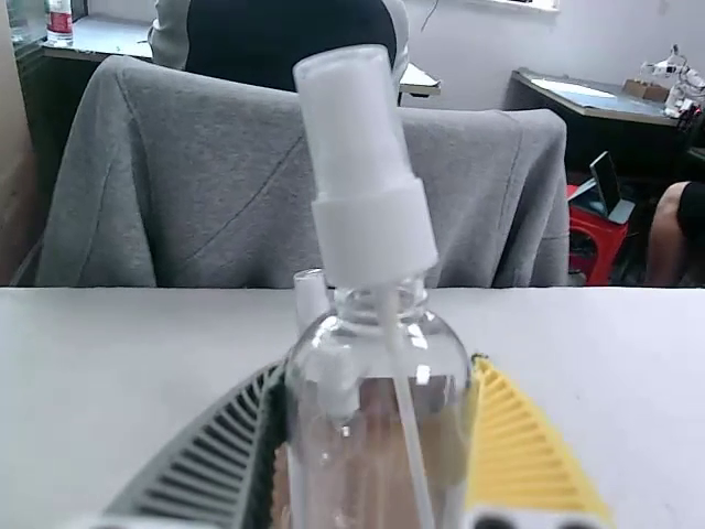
> Need the farther of the bottle at (375, 431) and pixel (117, 478) from the camera.
Pixel (117, 478) is farther.
> Estimate the camera's range to pixel (77, 248).
It's roughly 18.6 in from the lens.
> Tell me how far into the scene pixel (599, 322) sits, measured from the camera.
The camera is 19.2 in from pixel (599, 322).
